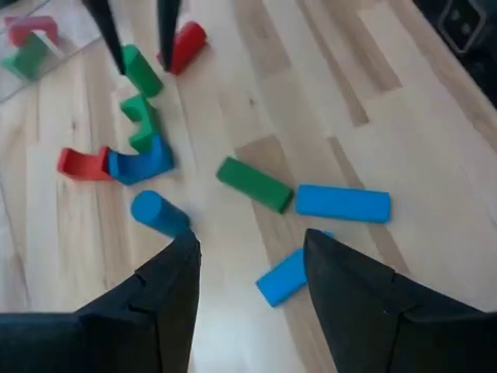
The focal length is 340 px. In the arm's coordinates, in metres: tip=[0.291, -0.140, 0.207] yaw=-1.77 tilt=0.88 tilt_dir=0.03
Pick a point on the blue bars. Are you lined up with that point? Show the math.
Blue bars: at (342, 202)
Spot straight below the gripper: (297, 323)
Error right in the picture ≈ 0.049 m
Error up in the picture ≈ 0.092 m
Picture right, in the arm's axes = (cos(yaw), sin(yaw)) = (cos(-1.77), sin(-1.77)) = (-0.198, -0.980)
Picture up, in the arm's axes = (-sin(yaw), cos(yaw)) = (0.980, -0.198)
Move = error right × picture right + error up × picture up = 0.049 × (-0.198, -0.980) + 0.092 × (0.980, -0.198) = (0.080, -0.066) m
Target = tip + move = (0.291, -0.140) + (0.080, -0.066) = (0.371, -0.206) m
Length of the move = √(0.080² + (-0.066)²) = 0.104 m
Lined up (within 0.02 m)? 0.104 ≥ 0.02, so no
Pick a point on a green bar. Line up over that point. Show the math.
Green bar: at (254, 184)
Spot straight below the gripper: (297, 323)
Error right in the picture ≈ -0.025 m
Error up in the picture ≈ 0.120 m
Picture right, in the arm's axes = (cos(yaw), sin(yaw)) = (cos(-1.77), sin(-1.77)) = (-0.198, -0.980)
Picture up, in the arm's axes = (-sin(yaw), cos(yaw)) = (0.980, -0.198)
Move = error right × picture right + error up × picture up = -0.025 × (-0.198, -0.980) + 0.120 × (0.980, -0.198) = (0.123, 0.001) m
Target = tip + move = (0.291, -0.140) + (0.123, 0.001) = (0.414, -0.139) m
Length of the move = √(0.123² + 0.001²) = 0.123 m
Lined up before the move (within 0.02 m)? 0.123 ≥ 0.02, so no
